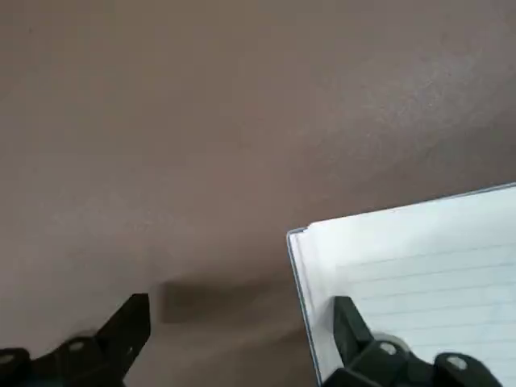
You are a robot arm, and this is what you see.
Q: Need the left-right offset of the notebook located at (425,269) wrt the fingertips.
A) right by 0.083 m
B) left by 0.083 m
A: A)
